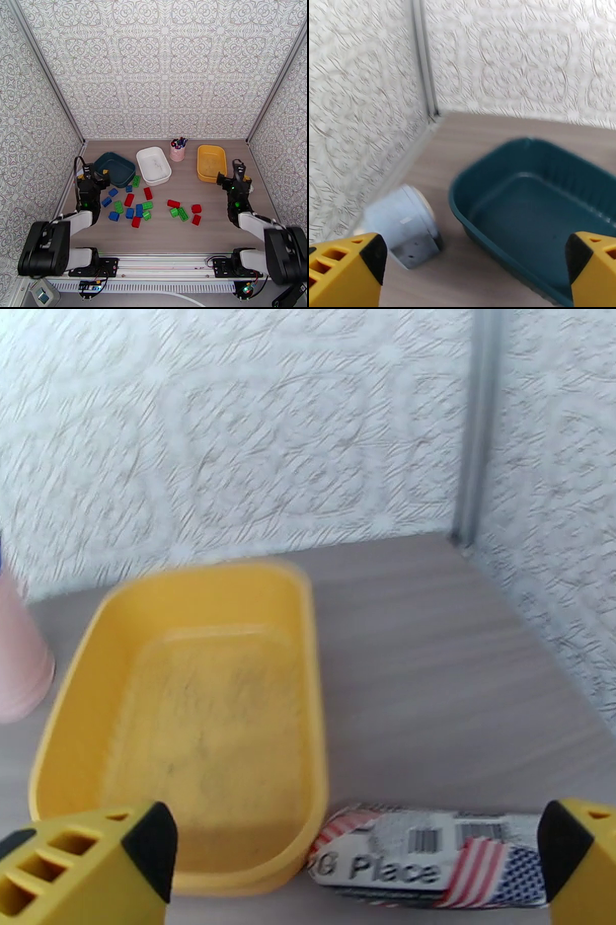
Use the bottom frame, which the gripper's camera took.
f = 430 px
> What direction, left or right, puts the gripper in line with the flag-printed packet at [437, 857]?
Right.
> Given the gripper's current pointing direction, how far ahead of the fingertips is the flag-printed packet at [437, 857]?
4.9 cm.
